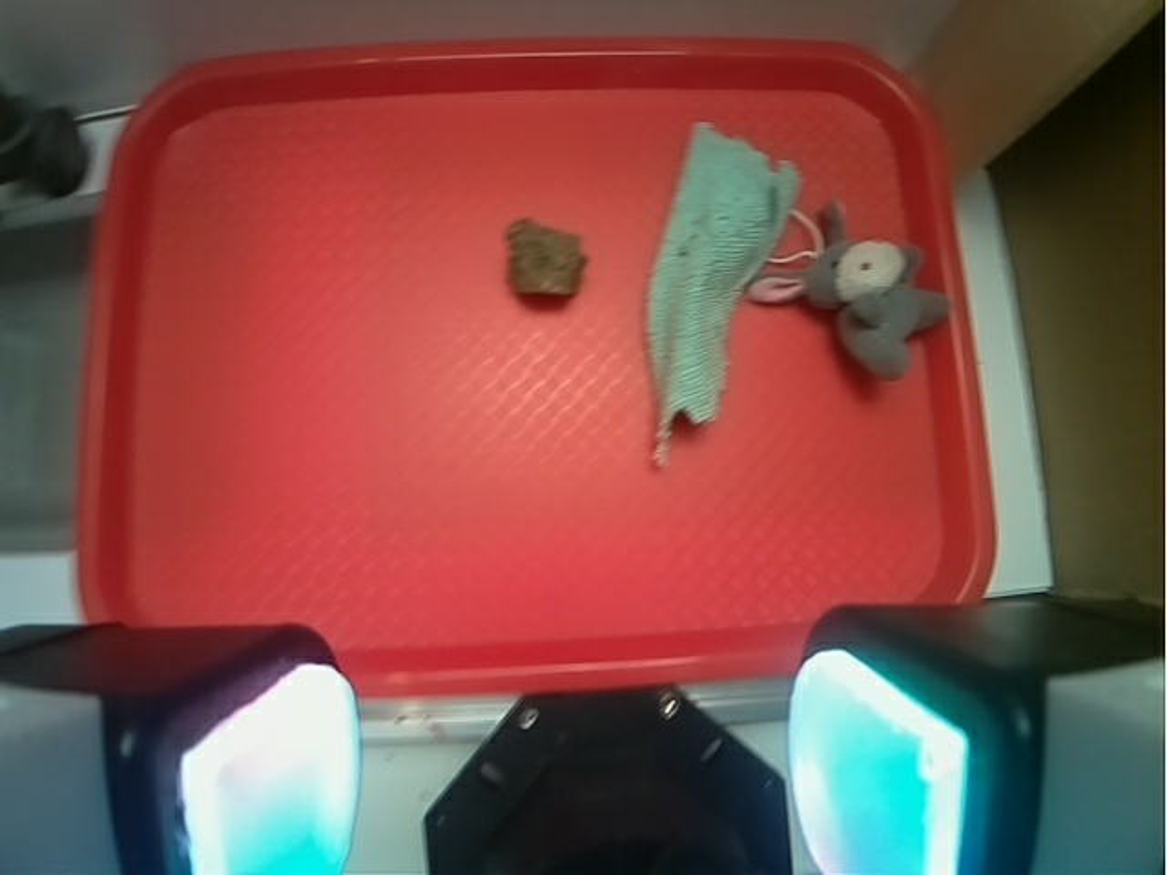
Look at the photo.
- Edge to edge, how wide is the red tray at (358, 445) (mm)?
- 398 mm
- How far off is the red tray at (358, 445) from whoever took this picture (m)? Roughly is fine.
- 0.27 m
